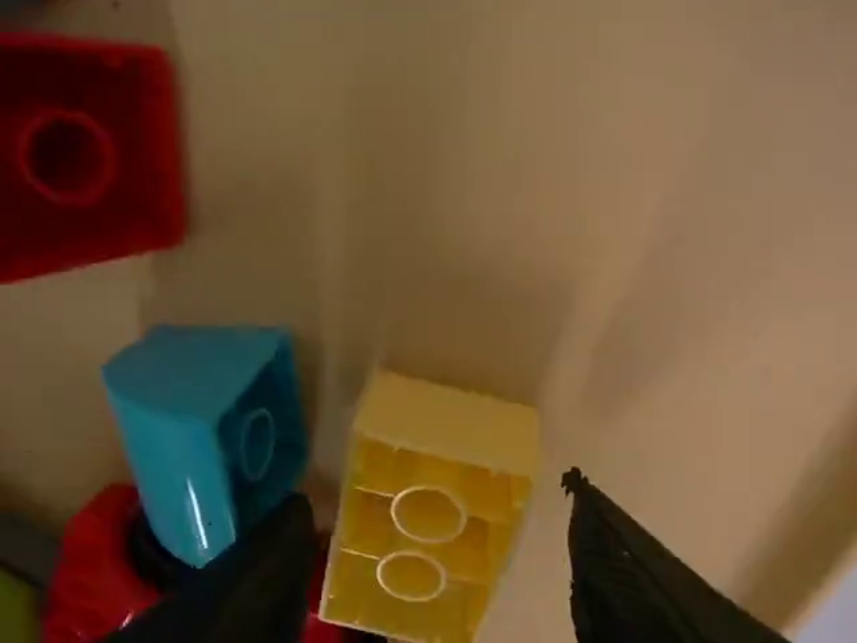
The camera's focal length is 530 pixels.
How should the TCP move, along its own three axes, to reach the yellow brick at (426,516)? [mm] Left 3 mm, then up 1 mm, then back 1 mm
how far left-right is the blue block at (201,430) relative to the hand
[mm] Left 38 mm
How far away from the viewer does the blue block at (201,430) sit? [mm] 81 mm
